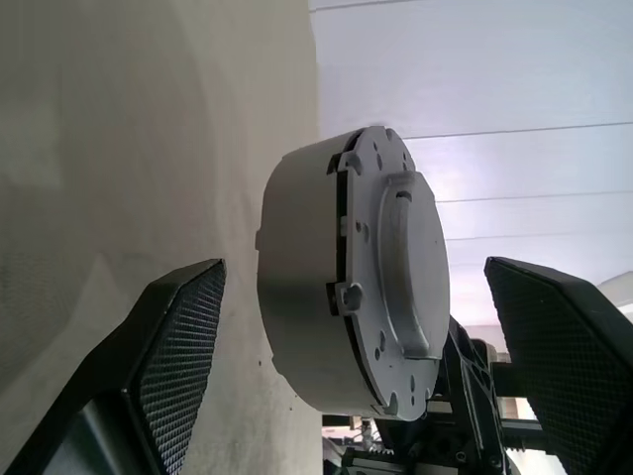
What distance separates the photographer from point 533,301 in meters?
0.080

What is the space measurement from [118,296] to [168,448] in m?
0.056

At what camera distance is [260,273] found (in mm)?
96

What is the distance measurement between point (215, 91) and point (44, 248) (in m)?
0.132

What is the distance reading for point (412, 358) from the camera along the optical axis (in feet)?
0.345

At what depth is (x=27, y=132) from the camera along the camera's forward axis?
0.082m

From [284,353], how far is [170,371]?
0.034 metres

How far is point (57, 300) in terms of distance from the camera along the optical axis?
0.290 feet

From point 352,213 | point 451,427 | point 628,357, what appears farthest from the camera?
point 451,427

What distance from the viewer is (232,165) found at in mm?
210

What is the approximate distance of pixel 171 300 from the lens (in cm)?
7.1

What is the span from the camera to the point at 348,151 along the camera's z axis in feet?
0.311

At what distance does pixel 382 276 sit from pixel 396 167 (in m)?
0.040

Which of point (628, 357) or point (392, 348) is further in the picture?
point (392, 348)

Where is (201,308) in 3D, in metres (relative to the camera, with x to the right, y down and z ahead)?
(-0.025, 0.015, 0.083)

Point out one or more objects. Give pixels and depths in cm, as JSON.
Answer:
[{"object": "housing", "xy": [346, 287], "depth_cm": 8.2}]

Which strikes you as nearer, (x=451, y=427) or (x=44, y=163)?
(x=44, y=163)

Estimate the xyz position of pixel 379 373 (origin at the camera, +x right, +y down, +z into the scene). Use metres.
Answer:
(0.015, 0.031, 0.089)
